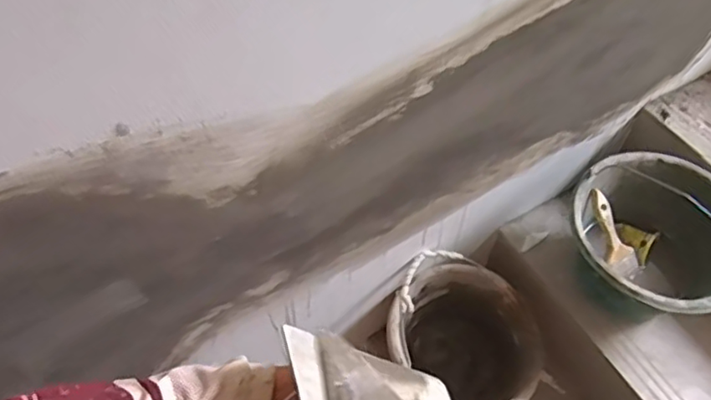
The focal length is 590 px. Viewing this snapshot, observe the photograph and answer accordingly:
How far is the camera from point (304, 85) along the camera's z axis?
522 millimetres

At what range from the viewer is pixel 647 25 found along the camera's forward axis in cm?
79.3

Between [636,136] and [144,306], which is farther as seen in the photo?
[636,136]

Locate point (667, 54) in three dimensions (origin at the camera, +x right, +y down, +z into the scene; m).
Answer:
(0.485, -0.226, 0.890)

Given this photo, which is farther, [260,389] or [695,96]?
[695,96]

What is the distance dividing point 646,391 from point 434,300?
0.368 metres

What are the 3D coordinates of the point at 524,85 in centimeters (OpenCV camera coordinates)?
(21.1, -14.2, 72.1)

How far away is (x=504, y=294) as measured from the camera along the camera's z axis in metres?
1.007

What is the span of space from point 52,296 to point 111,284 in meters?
0.053

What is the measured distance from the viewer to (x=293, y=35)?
47.5cm

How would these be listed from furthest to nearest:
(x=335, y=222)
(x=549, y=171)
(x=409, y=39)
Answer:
(x=549, y=171), (x=335, y=222), (x=409, y=39)

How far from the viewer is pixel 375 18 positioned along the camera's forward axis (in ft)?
1.661

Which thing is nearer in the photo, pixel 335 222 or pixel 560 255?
pixel 335 222

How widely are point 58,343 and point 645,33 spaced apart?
83.0cm

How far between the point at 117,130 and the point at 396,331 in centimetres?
62.7

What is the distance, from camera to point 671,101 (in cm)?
99.5

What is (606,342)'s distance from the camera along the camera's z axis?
37.51 inches

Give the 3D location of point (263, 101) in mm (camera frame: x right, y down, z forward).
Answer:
(-80, -86, 511)

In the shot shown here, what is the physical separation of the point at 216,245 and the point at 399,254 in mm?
358

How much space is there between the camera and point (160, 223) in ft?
1.845

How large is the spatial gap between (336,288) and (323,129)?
1.199ft

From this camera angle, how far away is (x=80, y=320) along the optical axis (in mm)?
608

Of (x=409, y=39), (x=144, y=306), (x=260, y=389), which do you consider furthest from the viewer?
(x=144, y=306)
